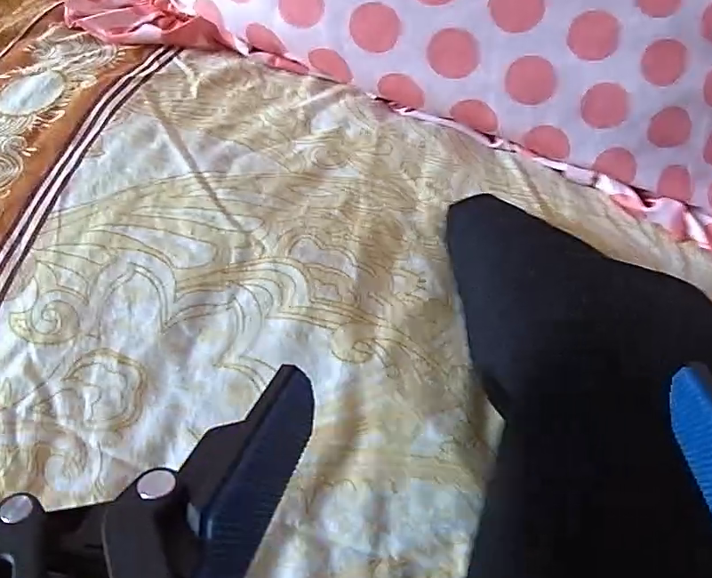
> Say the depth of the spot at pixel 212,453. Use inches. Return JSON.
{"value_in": 3.5}
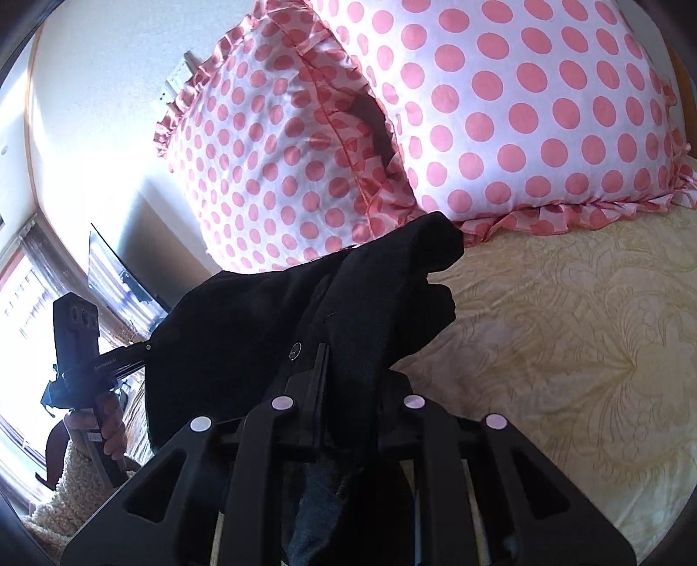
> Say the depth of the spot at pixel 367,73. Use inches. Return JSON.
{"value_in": 9.8}
